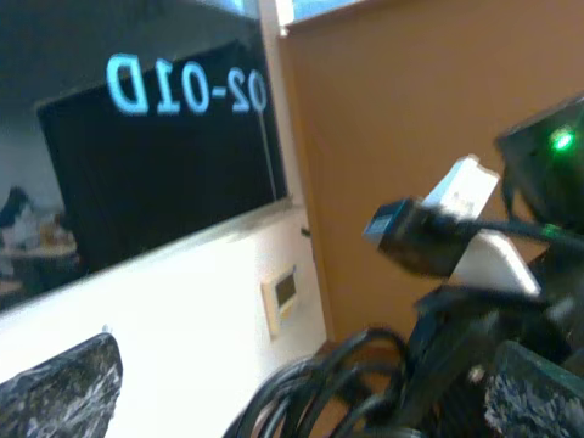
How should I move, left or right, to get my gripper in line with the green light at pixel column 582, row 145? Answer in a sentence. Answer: To line up with the green light at pixel column 582, row 145, the gripper must shift right.
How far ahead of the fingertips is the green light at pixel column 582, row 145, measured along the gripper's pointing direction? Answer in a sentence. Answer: The remaining forward travel before the fingers are even with the green light at pixel column 582, row 145 is 12.7 centimetres.
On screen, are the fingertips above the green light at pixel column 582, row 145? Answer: No.
